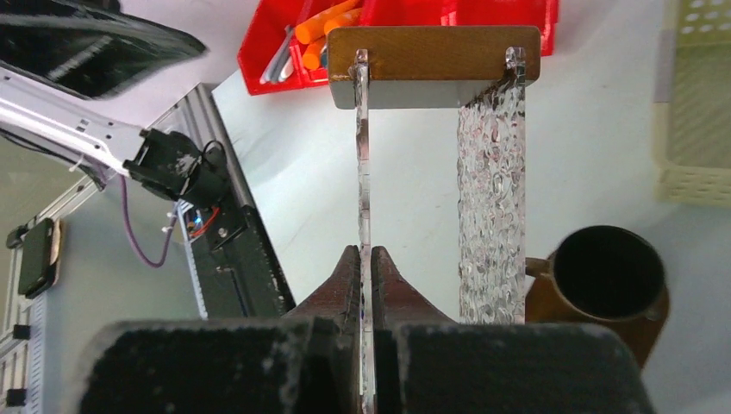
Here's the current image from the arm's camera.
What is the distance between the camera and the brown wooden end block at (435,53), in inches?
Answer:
5.1 in
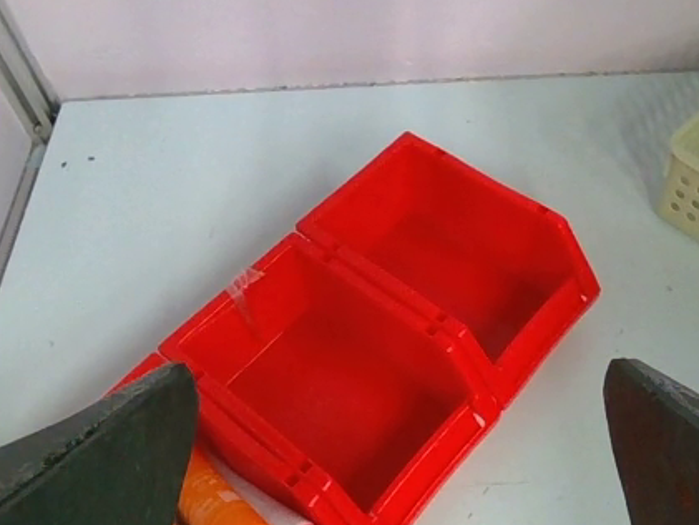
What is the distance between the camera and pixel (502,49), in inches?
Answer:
26.6 in
